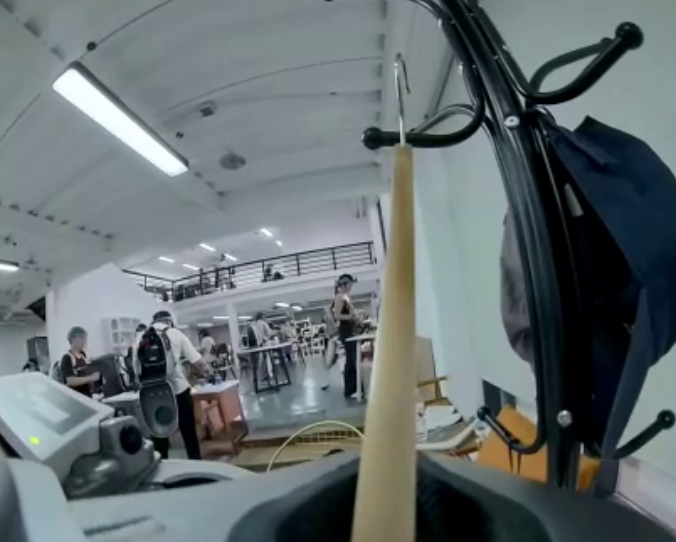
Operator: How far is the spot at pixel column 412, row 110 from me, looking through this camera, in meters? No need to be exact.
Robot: 1.72 m
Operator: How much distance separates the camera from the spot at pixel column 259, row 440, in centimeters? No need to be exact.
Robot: 217 cm
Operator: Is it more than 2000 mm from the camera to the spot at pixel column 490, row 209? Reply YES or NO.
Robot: NO
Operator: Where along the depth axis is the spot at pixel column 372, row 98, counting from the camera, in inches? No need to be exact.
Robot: 77 in
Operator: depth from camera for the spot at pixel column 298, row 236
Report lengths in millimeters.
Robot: 4197 mm
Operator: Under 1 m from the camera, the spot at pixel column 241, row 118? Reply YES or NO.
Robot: NO
